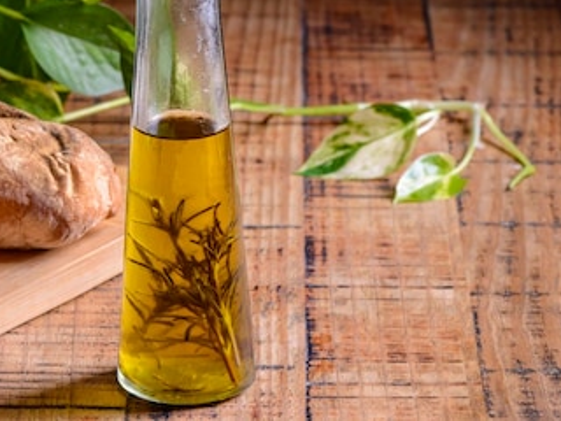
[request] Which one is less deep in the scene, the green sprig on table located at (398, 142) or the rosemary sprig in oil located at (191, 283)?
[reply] The rosemary sprig in oil
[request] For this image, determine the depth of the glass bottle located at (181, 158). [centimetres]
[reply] 111.2 cm
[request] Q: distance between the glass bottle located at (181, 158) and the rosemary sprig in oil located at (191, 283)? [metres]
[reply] 0.053 m
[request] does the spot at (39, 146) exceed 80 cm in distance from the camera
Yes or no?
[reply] Yes
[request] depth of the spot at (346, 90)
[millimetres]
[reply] 1492 mm
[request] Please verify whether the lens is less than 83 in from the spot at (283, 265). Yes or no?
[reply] Yes
